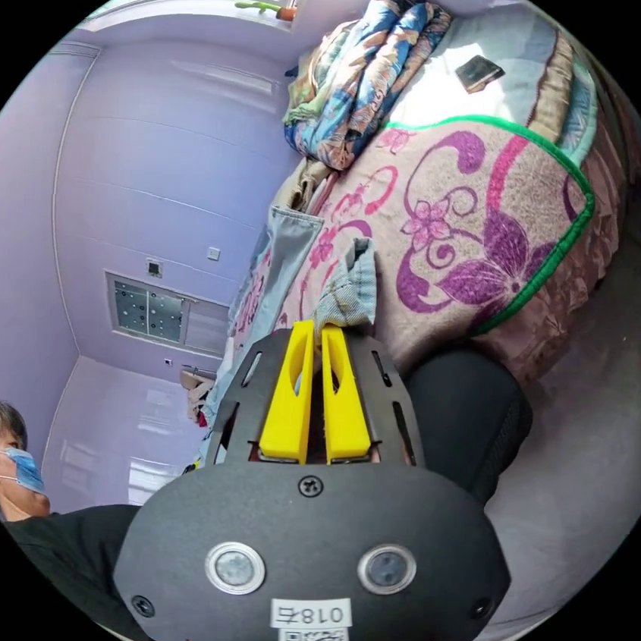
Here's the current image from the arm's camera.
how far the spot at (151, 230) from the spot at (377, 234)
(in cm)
approx. 204.4 cm
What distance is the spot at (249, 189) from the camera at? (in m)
approx. 1.455 m
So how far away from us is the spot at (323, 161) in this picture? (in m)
approx. 0.541 m
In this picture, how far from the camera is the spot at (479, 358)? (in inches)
approx. 7.7 in
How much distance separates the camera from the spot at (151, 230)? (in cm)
approx. 143.4 cm
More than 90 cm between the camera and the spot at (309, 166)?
no
